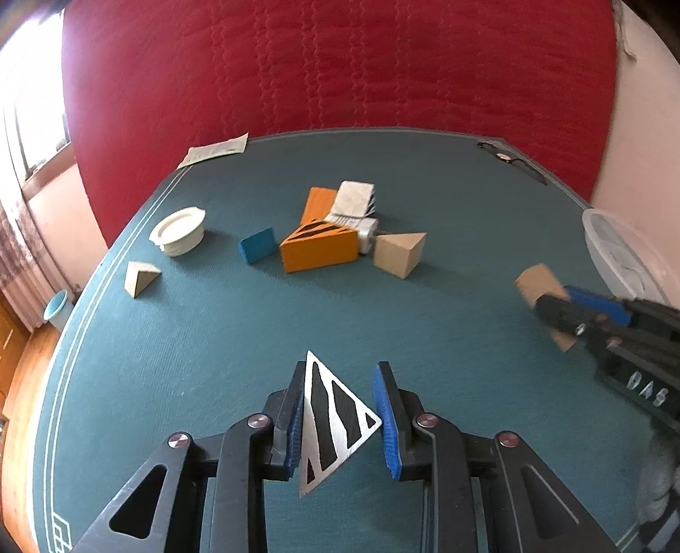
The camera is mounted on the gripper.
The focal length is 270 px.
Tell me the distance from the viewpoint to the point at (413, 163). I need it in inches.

That's 14.9 inches.

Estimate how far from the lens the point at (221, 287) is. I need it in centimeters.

I'd estimate 20.6 centimeters.

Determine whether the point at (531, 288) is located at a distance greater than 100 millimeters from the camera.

yep

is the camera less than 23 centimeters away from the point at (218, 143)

nope

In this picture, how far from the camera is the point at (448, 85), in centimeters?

Roughly 48.2 centimeters.

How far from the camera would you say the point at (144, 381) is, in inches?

The camera is 5.7 inches from the point at (144, 381).

